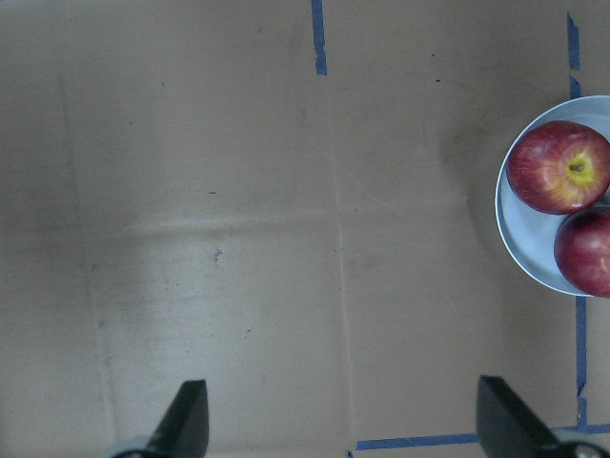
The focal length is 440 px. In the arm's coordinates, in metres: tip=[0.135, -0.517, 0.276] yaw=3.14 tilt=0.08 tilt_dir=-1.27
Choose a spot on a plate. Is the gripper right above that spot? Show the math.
Plate: pixel (528, 231)
Going straight down, the gripper lands at: (327, 279)
Offset right in the image ≈ 0.189 m
Offset up in the image ≈ 0.042 m
Image right, in the arm's axes = (cos(yaw), sin(yaw)) = (cos(3.14), sin(3.14)) = (-1.000, 0.002)
Image up, in the arm's axes = (-sin(yaw), cos(yaw)) = (-0.002, -1.000)
Move = offset right × image right + offset up × image up = 0.189 × (-1.000, 0.002) + 0.042 × (-0.002, -1.000) = (-0.189, -0.042) m
New position = tip + move = (0.135, -0.517) + (-0.189, -0.042) = (-0.054, -0.559) m
Distance to move = √((-0.189)² + (-0.042)²) = 0.194 m
Lined up (within 0.02 m)? 0.194 ≥ 0.02, so no
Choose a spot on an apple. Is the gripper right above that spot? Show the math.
Apple: pixel (558, 166)
Going straight down, the gripper lands at: (327, 279)
Offset right in the image ≈ 0.183 m
Offset up in the image ≈ 0.096 m
Image right, in the arm's axes = (cos(yaw), sin(yaw)) = (cos(3.14), sin(3.14)) = (-1.000, 0.002)
Image up, in the arm's axes = (-sin(yaw), cos(yaw)) = (-0.002, -1.000)
Move = offset right × image right + offset up × image up = 0.183 × (-1.000, 0.002) + 0.096 × (-0.002, -1.000) = (-0.183, -0.096) m
New position = tip + move = (0.135, -0.517) + (-0.183, -0.096) = (-0.048, -0.613) m
Distance to move = √((-0.183)² + (-0.096)²) = 0.207 m
Lined up (within 0.02 m)? 0.207 ≥ 0.02, so no
